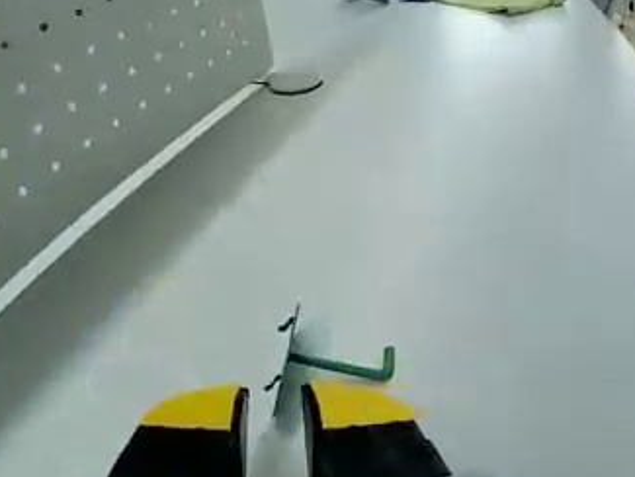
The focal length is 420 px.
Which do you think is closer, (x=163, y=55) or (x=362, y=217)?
(x=362, y=217)

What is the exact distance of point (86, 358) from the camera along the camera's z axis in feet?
0.536

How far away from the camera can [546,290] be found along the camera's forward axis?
0.168 meters

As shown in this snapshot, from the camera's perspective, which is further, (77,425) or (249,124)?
(249,124)

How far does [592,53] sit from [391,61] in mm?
266

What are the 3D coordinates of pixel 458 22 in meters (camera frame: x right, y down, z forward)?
(0.203, -0.288, 0.491)

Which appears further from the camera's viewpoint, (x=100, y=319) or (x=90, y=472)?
(x=100, y=319)

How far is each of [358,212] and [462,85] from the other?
0.194 m

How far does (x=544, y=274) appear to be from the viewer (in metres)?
0.175

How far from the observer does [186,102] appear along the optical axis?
290 mm

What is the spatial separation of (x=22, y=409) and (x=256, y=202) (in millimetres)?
171

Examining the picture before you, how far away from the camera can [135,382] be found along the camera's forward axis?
155 millimetres

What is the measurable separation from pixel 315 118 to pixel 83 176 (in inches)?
6.96

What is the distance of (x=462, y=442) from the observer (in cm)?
12.6

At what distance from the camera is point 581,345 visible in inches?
5.67

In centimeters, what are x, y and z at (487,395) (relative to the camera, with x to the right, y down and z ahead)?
(6.4, 6.0, 13.8)

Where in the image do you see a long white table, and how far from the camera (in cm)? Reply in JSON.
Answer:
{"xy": [512, 221], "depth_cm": 20.3}

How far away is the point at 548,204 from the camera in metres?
0.209
